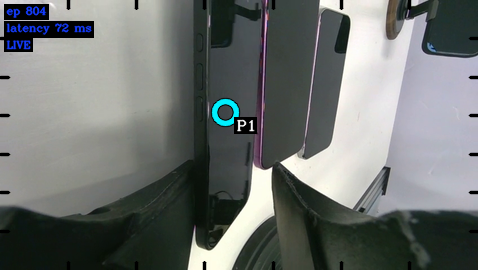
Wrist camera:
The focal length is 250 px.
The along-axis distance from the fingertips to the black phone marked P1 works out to 0.5 in.
